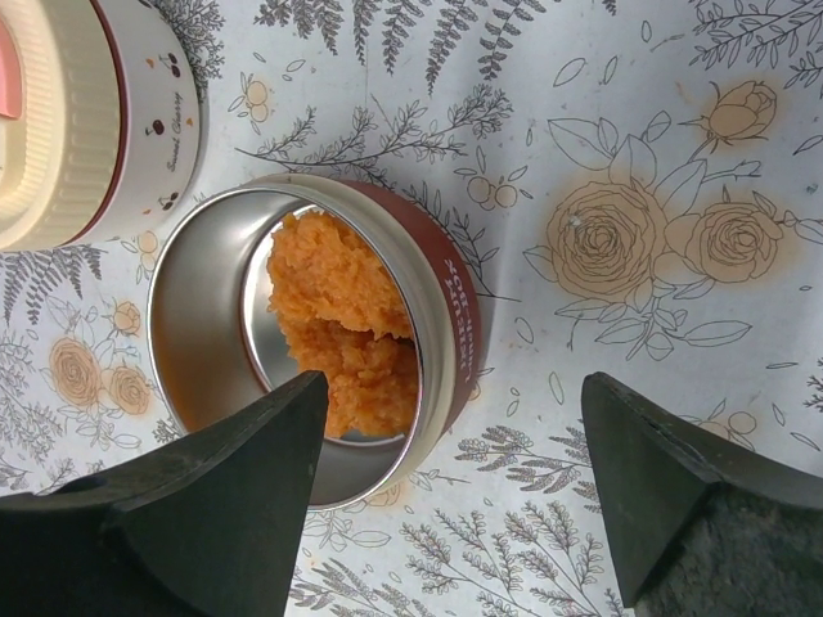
What's the approach distance from the fingertips to the cream-lidded bowl at x=217, y=350?
Something like 2.0 inches.

Is the gripper pointing at the food at x=336, y=301 tightly enough, meaning within 0.7 inches? True or false?
False.

How far away does the cream lid at x=13, y=103 sit from the point where this was shot?
The camera is 7.6 inches from the cream lid at x=13, y=103.

